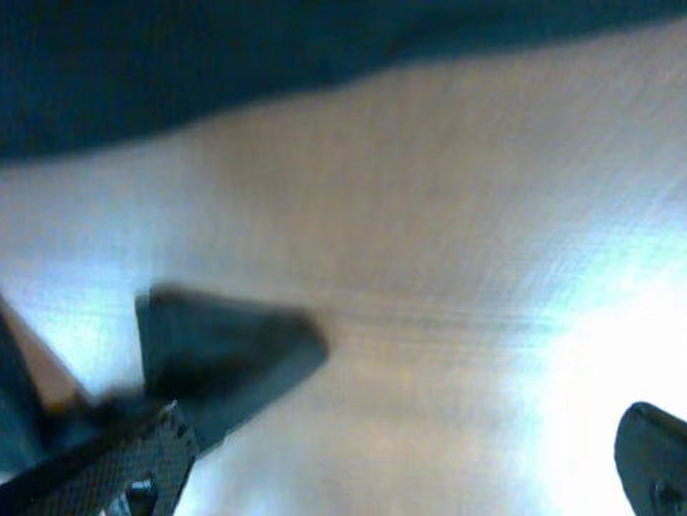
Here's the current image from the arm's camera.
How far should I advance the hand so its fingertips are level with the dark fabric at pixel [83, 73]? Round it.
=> About 18 centimetres.
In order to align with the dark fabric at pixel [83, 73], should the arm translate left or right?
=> Left.
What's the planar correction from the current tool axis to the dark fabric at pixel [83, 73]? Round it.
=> 16 centimetres left; 6 centimetres up.
